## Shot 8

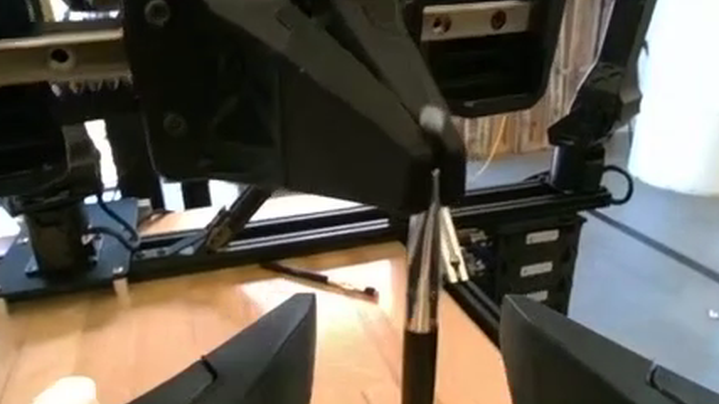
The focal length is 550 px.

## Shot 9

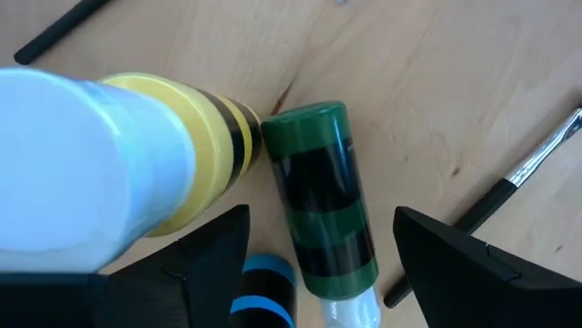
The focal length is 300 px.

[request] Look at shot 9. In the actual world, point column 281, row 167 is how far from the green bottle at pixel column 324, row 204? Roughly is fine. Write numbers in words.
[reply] Two centimetres.
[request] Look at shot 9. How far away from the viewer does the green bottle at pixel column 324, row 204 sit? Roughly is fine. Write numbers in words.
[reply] Eleven centimetres.
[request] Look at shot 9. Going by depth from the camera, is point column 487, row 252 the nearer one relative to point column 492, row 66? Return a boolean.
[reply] True
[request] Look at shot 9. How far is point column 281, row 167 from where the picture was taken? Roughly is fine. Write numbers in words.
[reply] Eleven centimetres.
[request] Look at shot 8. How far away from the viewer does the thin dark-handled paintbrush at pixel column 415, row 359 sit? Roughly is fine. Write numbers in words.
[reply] Ten centimetres.
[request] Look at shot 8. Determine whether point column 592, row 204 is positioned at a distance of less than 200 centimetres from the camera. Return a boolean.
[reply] True
